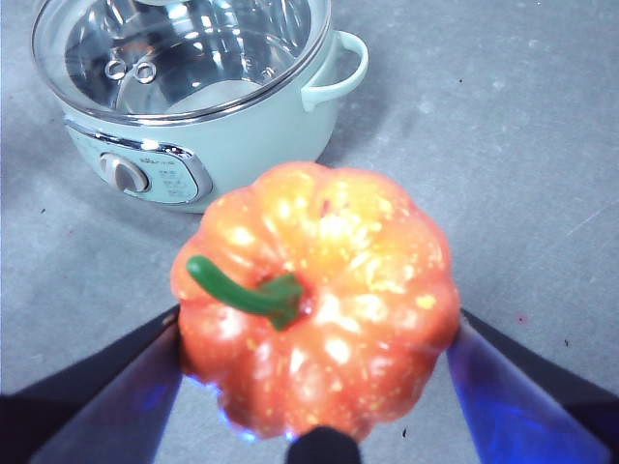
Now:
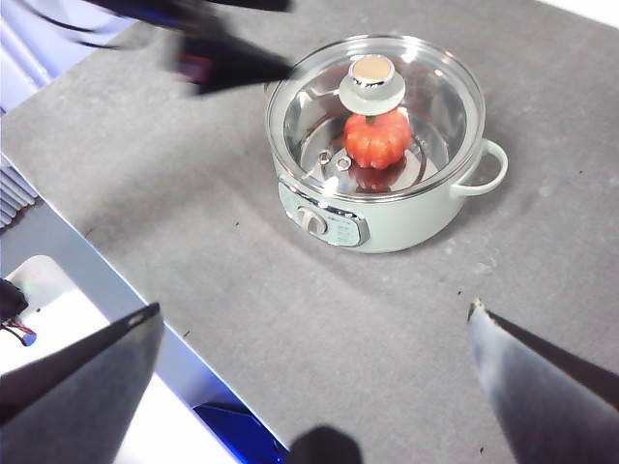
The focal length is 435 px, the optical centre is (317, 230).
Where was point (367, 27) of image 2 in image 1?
out of view
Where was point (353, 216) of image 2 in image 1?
[177, 151]
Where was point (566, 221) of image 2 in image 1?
[454, 136]
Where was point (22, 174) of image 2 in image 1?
out of view
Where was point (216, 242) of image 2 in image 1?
[12, 239]
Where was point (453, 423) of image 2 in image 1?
hidden
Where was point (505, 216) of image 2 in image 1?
[386, 141]
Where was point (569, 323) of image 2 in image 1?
[479, 248]
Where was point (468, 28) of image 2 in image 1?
out of view
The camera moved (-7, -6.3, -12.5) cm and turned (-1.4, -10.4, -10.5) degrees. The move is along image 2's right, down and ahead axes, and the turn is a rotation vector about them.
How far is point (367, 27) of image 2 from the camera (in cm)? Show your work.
Match in image 1: out of view, so can't triangulate
Estimated depth ≈ 75.9 cm
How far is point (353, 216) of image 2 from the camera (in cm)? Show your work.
Match in image 1: (177, 151)
Lens distortion: small
With the camera's turn undone = (177, 151) rotated by (1.4, 10.4, 10.5) degrees = (276, 127)
Disparity in y = 127 − 216 = -89 px
Pixels from centre = 127 − 230 = -103 px
Depth = (focal length × move down − pixels from centre × move ahead) ÷ disparity = (435 × (-6.3) − (-103) × (-12.5)) ÷ (-89) = (-2740.5 − 1287.5) ÷ (-89) = -4028 ÷ (-89) = 45.3 cm
